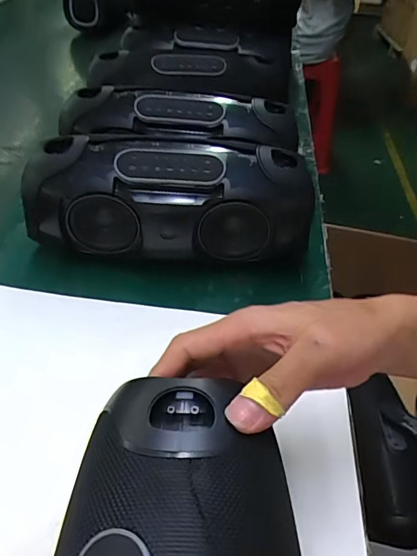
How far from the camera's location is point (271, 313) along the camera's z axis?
0.892ft

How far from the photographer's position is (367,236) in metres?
1.279

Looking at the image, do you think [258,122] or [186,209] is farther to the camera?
[258,122]

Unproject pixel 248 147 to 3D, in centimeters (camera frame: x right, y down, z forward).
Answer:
(4.2, -13.4, 45.9)

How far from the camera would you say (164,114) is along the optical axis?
52.2cm

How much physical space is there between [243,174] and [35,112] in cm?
133.5

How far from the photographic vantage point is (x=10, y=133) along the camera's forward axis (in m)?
1.600

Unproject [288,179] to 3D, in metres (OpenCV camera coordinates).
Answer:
(0.079, -0.097, 0.439)

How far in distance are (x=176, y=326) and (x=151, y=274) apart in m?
0.064

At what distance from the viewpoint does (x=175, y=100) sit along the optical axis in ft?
1.730

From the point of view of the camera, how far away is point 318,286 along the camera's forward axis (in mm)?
497

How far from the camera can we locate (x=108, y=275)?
1.558 feet

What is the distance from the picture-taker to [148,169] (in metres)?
0.425

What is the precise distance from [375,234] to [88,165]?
1066mm

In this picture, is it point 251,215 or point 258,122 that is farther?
point 258,122

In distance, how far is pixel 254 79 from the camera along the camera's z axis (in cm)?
66.4

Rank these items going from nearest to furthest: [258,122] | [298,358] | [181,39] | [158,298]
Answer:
[298,358] → [158,298] → [258,122] → [181,39]

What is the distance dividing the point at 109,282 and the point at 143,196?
0.336 ft

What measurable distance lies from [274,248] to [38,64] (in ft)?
3.959

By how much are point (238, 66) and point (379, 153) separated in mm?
1846

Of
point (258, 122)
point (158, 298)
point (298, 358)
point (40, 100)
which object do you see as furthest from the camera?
point (40, 100)

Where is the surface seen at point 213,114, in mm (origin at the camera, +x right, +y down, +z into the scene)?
(6, -193, 525)

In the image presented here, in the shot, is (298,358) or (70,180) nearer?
(298,358)
